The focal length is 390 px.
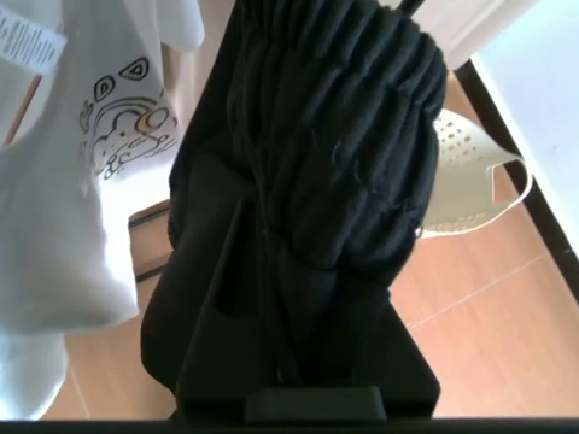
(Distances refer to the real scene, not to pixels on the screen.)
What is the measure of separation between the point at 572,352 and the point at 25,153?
70.12 inches

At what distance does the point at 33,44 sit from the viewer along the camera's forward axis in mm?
211

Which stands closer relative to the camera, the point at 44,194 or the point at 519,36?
the point at 44,194

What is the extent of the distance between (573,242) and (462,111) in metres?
0.627

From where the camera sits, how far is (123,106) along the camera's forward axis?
451 millimetres

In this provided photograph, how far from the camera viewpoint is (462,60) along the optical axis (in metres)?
1.591

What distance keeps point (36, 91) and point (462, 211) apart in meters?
1.208

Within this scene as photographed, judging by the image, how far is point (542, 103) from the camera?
1.401 meters

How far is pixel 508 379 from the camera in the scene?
139.7 cm

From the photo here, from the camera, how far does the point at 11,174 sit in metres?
0.244

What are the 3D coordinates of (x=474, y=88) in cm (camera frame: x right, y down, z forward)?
(72.9, -51.0, 162.0)

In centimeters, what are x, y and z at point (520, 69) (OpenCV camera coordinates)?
(79.8, -51.4, 143.3)

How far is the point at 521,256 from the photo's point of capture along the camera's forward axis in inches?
60.49

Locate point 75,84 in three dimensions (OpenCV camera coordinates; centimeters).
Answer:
(-18.8, -11.7, 32.9)

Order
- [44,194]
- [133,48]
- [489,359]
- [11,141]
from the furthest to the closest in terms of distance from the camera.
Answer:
[489,359] > [133,48] > [44,194] > [11,141]

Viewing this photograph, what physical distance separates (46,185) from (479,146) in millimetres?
1225

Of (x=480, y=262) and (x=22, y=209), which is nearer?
(x=22, y=209)

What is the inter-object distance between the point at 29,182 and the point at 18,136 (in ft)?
0.134

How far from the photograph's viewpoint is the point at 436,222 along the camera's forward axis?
1223mm

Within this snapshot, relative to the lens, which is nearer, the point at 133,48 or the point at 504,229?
the point at 133,48

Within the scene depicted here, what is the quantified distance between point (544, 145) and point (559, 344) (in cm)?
70.7

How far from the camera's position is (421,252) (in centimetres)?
143.3

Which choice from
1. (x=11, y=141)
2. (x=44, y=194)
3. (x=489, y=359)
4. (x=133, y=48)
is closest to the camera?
(x=11, y=141)
